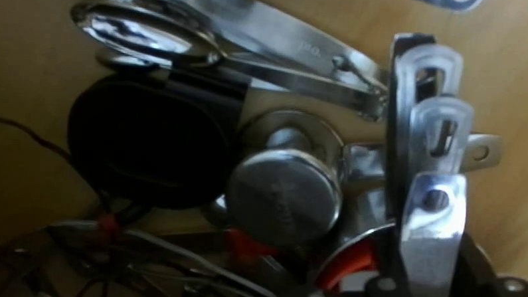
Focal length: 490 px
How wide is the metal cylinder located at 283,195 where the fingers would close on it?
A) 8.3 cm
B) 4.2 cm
B
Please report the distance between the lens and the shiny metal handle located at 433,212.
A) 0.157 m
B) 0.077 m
A
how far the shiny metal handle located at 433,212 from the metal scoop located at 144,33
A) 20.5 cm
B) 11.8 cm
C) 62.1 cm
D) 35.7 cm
B
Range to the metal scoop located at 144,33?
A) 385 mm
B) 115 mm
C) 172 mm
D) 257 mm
C
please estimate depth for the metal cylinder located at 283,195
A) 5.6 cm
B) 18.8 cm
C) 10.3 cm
B
